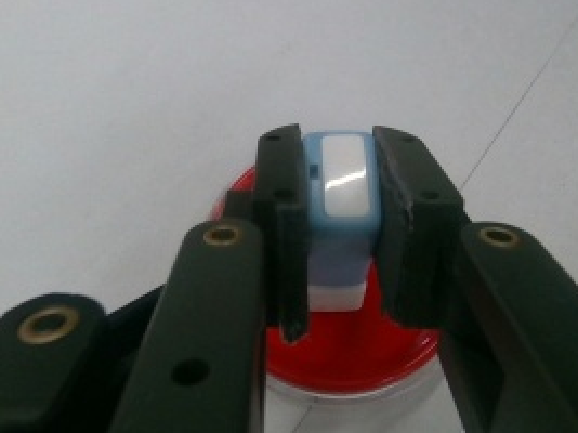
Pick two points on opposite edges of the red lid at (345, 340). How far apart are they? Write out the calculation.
True size ≈ 2.2 cm
Opposite edges: (329, 313), (374, 389)
Apparent size = √((374 − 329)² + (389 − 313)²) = 88 px
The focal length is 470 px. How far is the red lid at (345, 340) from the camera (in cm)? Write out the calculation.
Depth = focal length × true size / apparent size = 470 × 2.2 / 88 = 11.8 cm
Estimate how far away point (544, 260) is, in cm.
7.1
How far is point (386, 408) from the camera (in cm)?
12.9
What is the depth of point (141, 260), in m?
0.148
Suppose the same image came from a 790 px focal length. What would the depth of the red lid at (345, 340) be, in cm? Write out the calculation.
Depth = focal length × true size / apparent size = 790 × 2.2 / 88 = 19.8 cm
